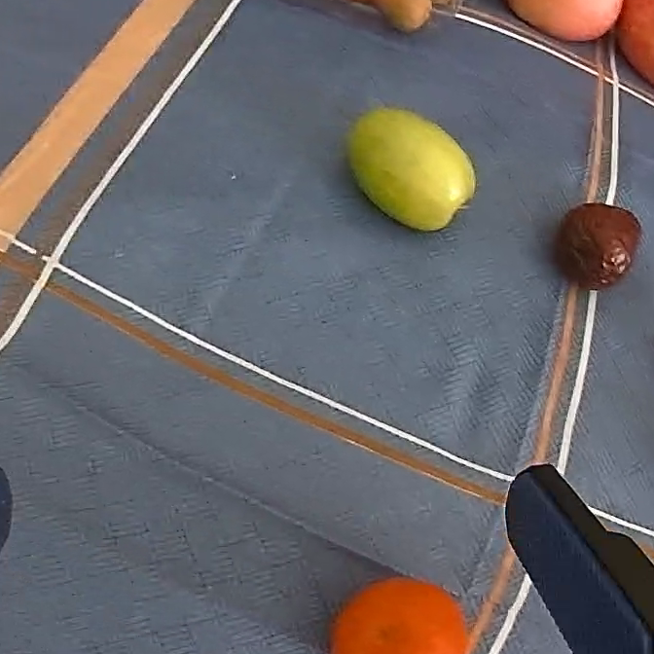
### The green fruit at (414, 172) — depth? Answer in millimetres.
204 mm

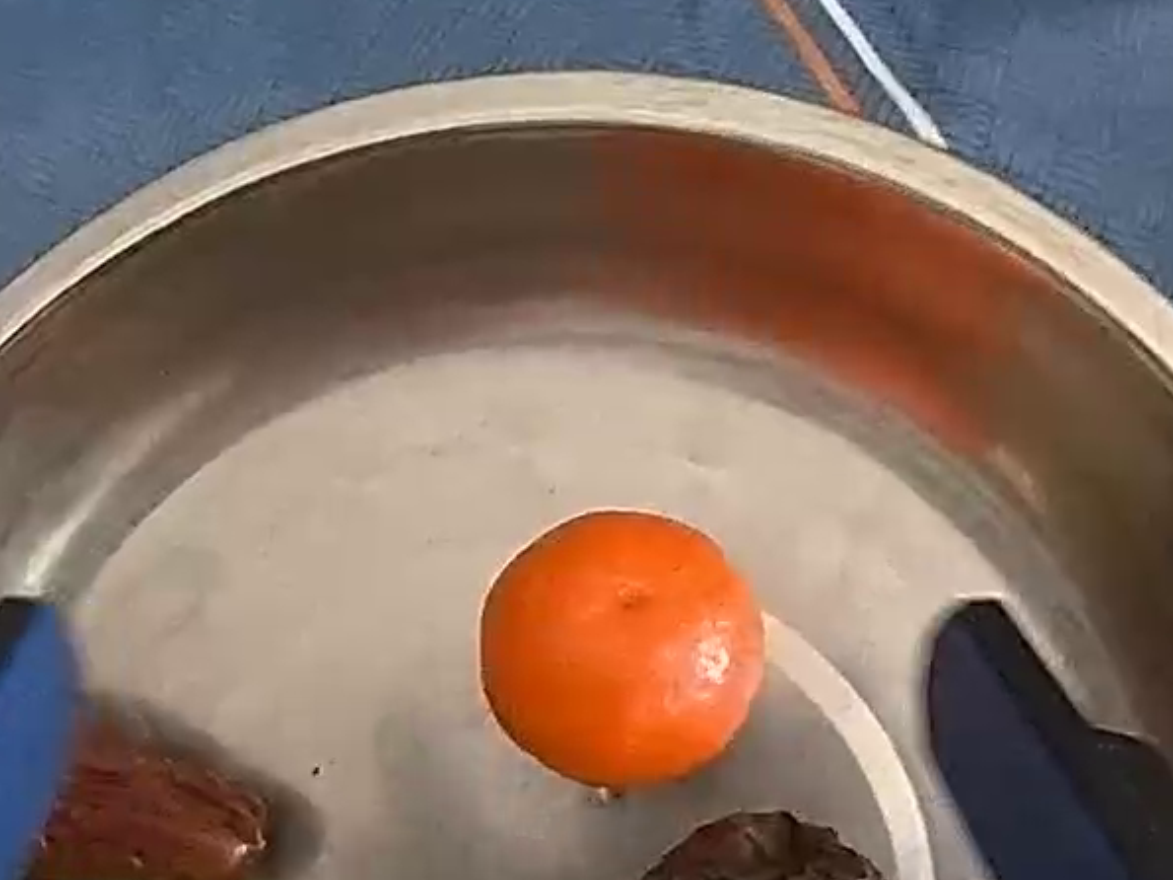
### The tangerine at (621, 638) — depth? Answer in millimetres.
139 mm

